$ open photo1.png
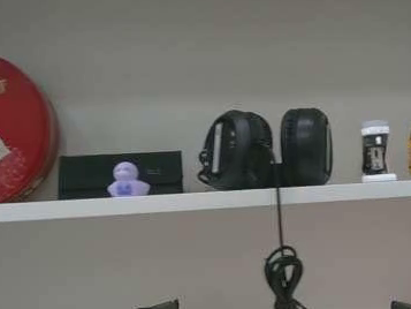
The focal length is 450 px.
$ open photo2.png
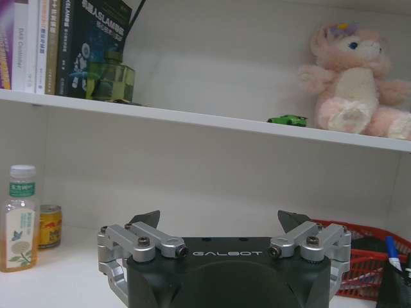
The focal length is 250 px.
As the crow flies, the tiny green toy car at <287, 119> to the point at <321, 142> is twenty-four centimetres.
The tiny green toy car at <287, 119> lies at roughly forty-nine centimetres from the camera.
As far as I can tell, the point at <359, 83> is fifty-four centimetres from the camera.
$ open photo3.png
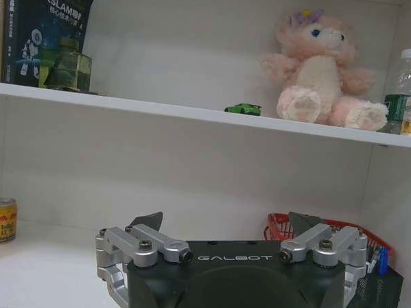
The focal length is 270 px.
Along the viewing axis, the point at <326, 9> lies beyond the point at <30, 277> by fourteen centimetres.
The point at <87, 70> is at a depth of sixty centimetres.
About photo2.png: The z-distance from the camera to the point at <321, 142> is sixty-eight centimetres.
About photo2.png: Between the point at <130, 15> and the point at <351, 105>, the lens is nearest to the point at <351, 105>.
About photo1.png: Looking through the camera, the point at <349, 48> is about seventy-six centimetres away.
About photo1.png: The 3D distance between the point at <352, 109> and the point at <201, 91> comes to twenty-five centimetres.
